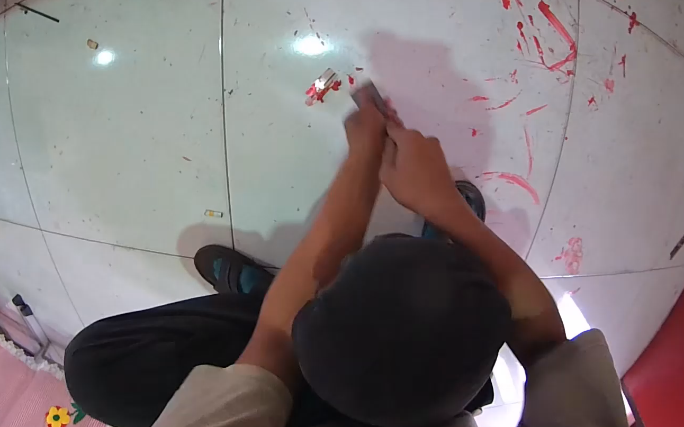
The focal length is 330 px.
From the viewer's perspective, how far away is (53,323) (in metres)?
0.924

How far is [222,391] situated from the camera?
243 millimetres

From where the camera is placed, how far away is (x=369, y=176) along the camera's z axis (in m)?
0.386

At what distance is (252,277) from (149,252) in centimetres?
26.0

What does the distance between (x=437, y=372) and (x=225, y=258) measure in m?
0.455

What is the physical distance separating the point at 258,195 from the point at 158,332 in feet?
0.965

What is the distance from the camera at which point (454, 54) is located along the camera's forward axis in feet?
1.426

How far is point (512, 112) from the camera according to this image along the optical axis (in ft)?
1.563

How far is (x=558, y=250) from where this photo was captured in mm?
615

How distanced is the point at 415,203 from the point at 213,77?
0.364 metres

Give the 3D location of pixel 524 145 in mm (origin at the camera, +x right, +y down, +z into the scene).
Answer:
(326, -114, 501)

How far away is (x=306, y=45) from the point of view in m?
0.431

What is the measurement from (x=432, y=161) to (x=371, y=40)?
222mm

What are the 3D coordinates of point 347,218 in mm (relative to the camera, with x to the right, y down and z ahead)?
(7, 6, 374)

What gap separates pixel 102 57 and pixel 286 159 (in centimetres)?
40.0

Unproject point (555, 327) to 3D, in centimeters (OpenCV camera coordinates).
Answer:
(22.7, 12.0, 27.3)

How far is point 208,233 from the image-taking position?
59.3cm

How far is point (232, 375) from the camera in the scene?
0.261m
